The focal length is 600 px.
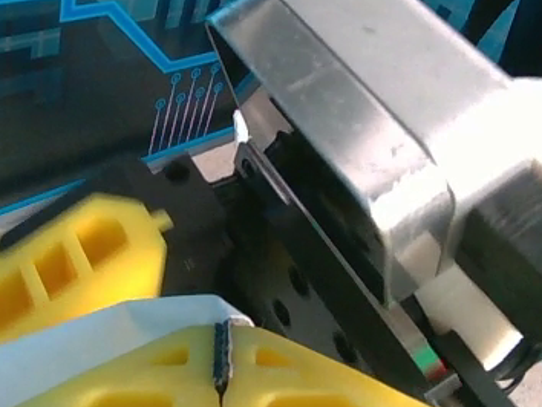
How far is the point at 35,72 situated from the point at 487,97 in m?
0.637

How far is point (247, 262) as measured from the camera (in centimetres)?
14.7

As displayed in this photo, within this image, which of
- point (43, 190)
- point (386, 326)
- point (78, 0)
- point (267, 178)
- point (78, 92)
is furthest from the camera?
point (43, 190)

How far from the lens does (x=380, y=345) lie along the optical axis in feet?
0.387

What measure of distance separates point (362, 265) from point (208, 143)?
85.9cm

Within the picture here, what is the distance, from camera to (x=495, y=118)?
0.250ft

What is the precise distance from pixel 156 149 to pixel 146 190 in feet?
2.549

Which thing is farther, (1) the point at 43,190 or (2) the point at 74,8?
(1) the point at 43,190

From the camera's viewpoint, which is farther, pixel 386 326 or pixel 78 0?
pixel 78 0

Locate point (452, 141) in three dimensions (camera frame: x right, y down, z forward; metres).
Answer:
(0.022, -0.008, 0.075)

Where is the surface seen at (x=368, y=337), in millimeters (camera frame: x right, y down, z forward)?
(18, 25, 119)

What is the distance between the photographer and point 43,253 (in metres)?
0.125

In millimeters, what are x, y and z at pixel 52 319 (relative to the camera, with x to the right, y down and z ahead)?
(-44, 23, 119)

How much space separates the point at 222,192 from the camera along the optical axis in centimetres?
15.7

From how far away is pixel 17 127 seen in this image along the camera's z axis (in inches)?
26.09

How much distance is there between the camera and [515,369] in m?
0.149

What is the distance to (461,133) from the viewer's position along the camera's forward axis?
7.6 centimetres

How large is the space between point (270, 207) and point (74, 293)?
0.045 m

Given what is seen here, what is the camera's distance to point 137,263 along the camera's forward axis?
0.407ft

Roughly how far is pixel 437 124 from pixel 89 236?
0.083 metres

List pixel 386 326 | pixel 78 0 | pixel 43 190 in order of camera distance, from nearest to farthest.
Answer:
1. pixel 386 326
2. pixel 78 0
3. pixel 43 190

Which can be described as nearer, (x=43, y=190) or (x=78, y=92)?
(x=78, y=92)

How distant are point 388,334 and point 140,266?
0.051 metres
